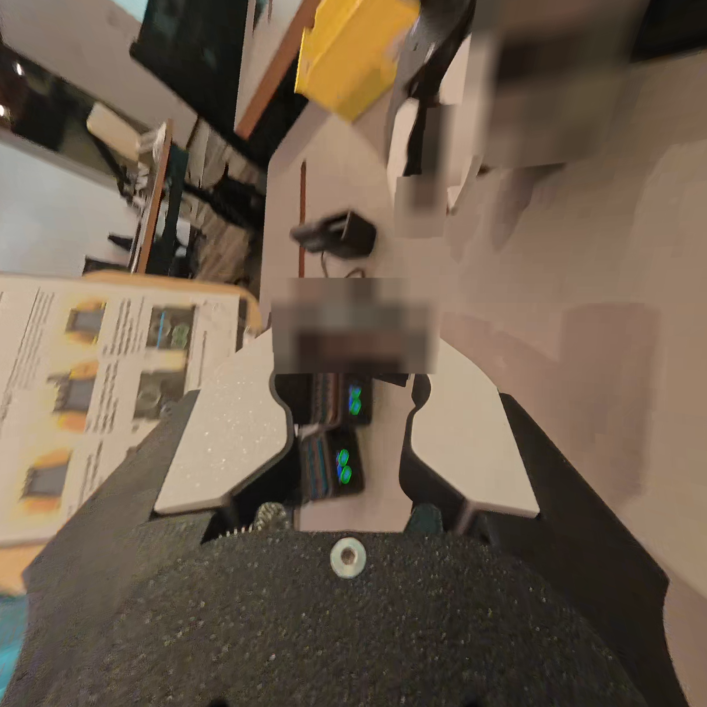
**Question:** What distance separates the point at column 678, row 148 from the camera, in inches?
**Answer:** Looks like 7.7 in.

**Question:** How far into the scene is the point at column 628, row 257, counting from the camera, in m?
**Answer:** Around 0.205 m.

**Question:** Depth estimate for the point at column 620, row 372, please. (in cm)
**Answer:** Approximately 19.8 cm.

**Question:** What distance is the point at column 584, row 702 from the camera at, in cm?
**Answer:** It's roughly 3.6 cm from the lens.

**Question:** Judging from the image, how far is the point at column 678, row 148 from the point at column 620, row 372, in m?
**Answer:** Estimated: 0.153 m.

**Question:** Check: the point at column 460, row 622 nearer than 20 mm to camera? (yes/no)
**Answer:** No

